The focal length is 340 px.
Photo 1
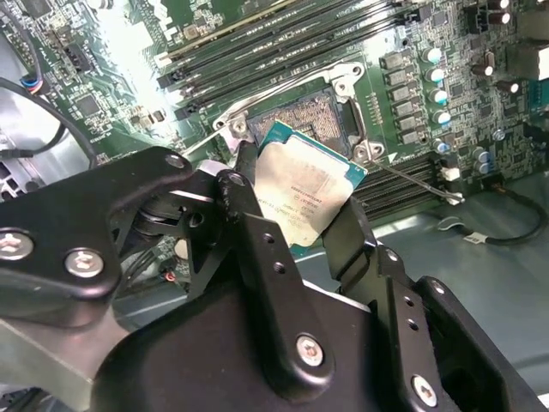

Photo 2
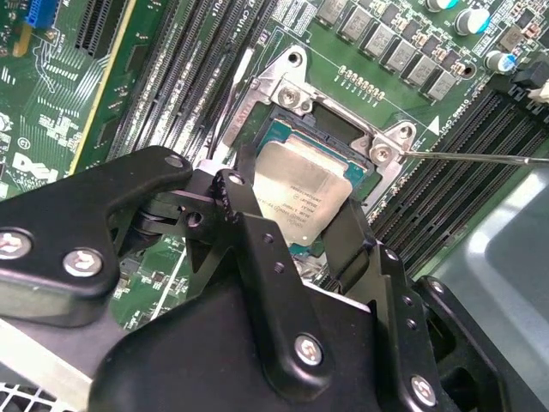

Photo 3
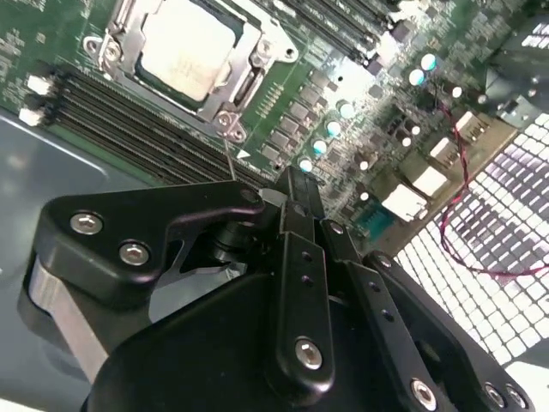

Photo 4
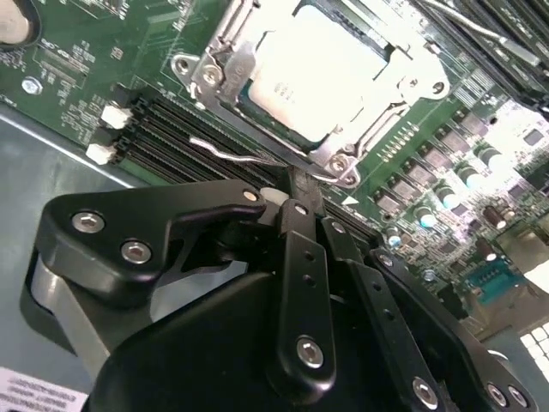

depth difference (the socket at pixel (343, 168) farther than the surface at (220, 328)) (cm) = 10
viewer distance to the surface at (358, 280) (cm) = 9
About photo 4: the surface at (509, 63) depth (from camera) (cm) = 14
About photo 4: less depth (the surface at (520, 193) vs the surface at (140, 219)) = surface at (140, 219)
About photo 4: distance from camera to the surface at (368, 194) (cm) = 18
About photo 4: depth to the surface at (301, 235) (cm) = 10
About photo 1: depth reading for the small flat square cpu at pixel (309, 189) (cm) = 14
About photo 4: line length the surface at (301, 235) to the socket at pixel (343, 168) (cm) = 7
